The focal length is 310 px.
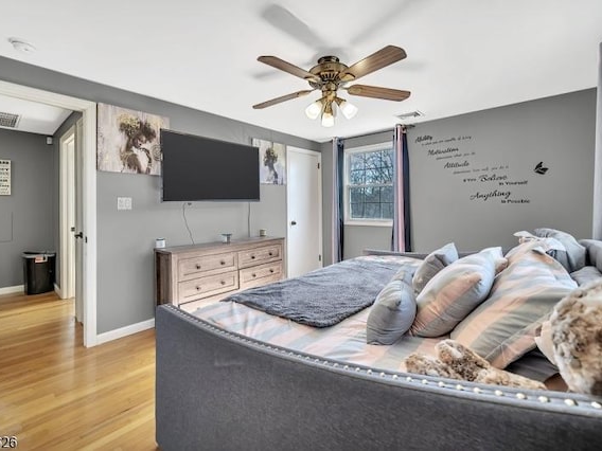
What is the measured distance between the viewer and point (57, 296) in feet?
13.6

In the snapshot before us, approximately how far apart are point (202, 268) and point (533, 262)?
2.70 meters

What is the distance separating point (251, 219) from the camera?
423cm

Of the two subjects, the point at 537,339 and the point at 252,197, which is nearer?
the point at 537,339

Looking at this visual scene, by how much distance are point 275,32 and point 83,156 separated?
207 centimetres

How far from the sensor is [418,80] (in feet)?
9.12

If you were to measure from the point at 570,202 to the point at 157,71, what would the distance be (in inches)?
162

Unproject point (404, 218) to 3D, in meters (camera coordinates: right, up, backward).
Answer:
(1.40, 0.09, -4.21)

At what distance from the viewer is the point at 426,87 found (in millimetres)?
2933

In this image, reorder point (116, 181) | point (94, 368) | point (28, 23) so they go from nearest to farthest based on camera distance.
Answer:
point (28, 23) < point (94, 368) < point (116, 181)

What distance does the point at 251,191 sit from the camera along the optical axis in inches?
156

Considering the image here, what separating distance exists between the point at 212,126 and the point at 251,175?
738 millimetres

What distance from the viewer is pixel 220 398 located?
3.36ft

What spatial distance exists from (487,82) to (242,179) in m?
2.72

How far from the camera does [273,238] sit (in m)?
3.93

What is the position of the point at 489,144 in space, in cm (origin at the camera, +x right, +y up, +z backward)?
(219, 95, -362)

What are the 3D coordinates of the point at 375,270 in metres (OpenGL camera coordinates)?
(0.59, -0.36, -2.45)

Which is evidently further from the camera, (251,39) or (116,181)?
(116,181)

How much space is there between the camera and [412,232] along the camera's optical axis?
4.27m

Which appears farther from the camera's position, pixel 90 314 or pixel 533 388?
pixel 90 314

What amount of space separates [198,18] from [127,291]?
2.46m

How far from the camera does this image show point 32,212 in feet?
14.8

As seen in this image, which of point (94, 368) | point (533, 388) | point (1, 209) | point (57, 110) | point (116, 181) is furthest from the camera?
point (1, 209)
